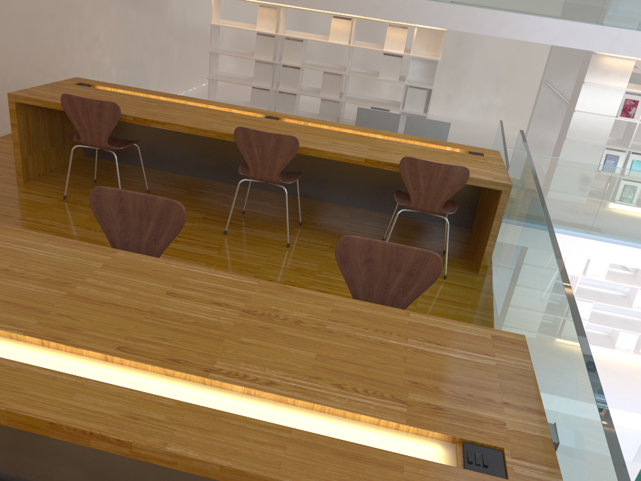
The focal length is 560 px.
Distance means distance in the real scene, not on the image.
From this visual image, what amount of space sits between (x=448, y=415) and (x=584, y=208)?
5.23 meters

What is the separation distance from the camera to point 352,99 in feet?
23.2

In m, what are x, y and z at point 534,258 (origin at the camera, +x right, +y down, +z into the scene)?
(0.87, 0.07, 2.25)

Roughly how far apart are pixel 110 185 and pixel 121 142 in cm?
42

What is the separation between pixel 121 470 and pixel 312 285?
1.90 m

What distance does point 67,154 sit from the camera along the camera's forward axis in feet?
13.9

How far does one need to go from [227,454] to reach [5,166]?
12.0ft

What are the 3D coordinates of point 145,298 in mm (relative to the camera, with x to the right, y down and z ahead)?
(-517, 171, 1641)

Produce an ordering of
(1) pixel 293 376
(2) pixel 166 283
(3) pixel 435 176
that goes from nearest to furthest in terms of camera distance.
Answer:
1. (1) pixel 293 376
2. (2) pixel 166 283
3. (3) pixel 435 176

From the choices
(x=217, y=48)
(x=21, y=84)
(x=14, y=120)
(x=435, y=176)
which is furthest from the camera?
(x=217, y=48)

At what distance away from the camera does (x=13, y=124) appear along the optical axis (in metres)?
3.63

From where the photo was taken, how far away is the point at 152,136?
4.27 metres

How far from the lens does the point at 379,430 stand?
1309 millimetres

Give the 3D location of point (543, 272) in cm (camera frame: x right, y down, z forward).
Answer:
(81, 12, 202)

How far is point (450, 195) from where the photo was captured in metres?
3.14

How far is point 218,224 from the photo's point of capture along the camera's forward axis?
11.8 feet

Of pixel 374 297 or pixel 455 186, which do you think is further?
pixel 455 186

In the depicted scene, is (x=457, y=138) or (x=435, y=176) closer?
(x=435, y=176)

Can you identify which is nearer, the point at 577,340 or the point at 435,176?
the point at 577,340

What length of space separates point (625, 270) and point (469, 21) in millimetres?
4311

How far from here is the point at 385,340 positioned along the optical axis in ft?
5.27

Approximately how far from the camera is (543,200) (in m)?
2.44

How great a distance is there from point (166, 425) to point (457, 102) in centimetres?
1040
